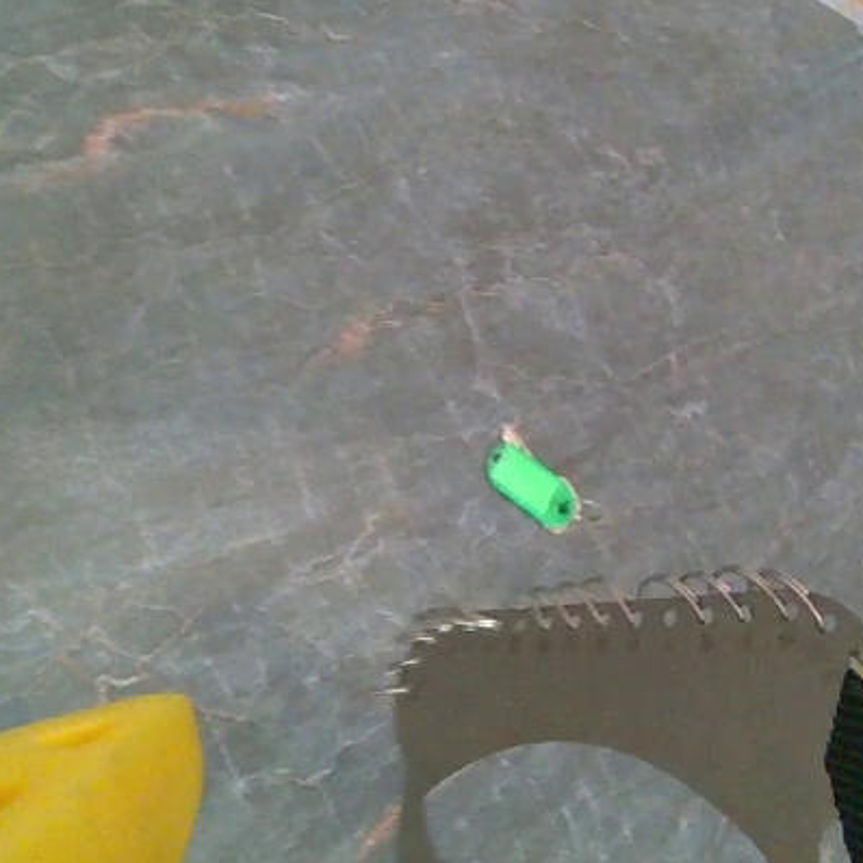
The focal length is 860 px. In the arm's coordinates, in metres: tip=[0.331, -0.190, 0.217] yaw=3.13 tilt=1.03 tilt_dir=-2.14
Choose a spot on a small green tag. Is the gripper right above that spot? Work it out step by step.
Small green tag: pixel (532, 482)
Where the gripper would land: (52, 723)
Gap right in the picture ≈ 0.174 m
Gap up in the picture ≈ 0.099 m
Picture right, in the arm's axes = (cos(yaw), sin(yaw)) = (cos(3.13), sin(3.13)) = (-1.000, 0.012)
Picture up, in the arm's axes = (-sin(yaw), cos(yaw)) = (-0.012, -1.000)
Move = gap right × picture right + gap up × picture up = 0.174 × (-1.000, 0.012) + 0.099 × (-0.012, -1.000) = (-0.175, -0.097) m
Goal = tip + move = (0.331, -0.190) + (-0.175, -0.097) = (0.156, -0.287) m
Length of the move = √((-0.175)² + (-0.097)²) = 0.200 m
Lined up (within 0.02 m)? 0.200 ≥ 0.02, so no
